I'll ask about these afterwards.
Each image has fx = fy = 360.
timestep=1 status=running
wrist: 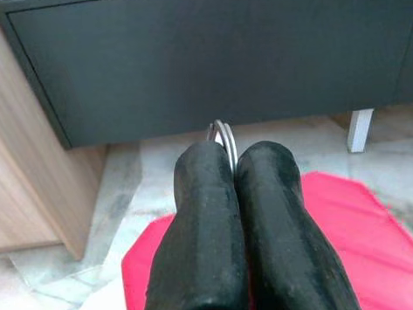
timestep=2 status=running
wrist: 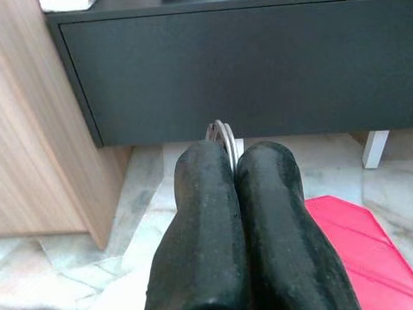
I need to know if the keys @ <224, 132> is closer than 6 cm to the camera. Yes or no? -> no
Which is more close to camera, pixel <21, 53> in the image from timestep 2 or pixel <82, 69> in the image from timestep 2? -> pixel <21, 53> in the image from timestep 2
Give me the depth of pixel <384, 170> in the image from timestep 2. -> approx. 102.6 cm
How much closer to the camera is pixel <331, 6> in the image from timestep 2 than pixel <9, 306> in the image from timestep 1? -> 11.5 cm
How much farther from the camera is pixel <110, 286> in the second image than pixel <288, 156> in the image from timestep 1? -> 74.2 cm
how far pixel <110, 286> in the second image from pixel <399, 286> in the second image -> approx. 67.1 cm
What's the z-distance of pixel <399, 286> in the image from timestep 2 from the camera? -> approx. 34.4 cm
